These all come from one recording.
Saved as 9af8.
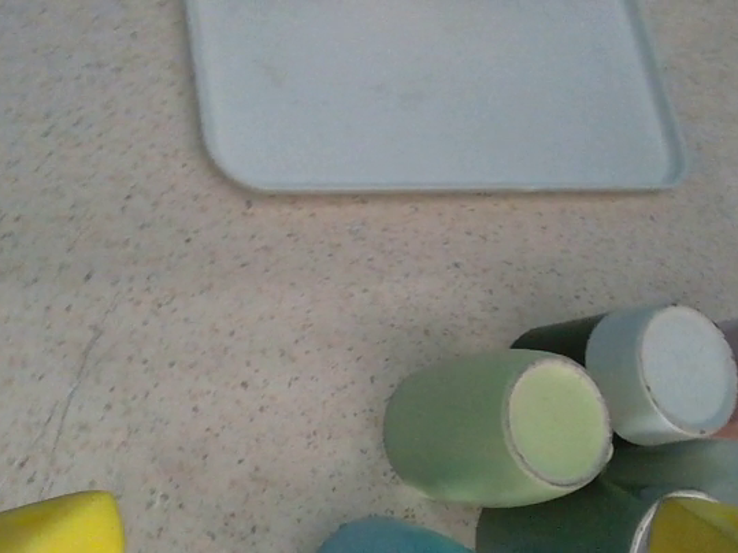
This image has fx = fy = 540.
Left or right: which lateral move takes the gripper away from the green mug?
Left

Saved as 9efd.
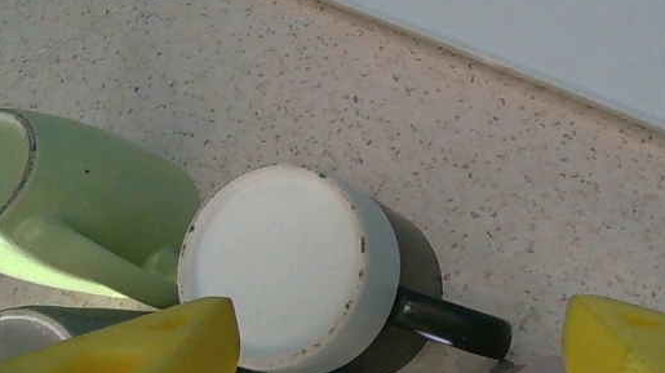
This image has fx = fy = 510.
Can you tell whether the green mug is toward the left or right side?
Left

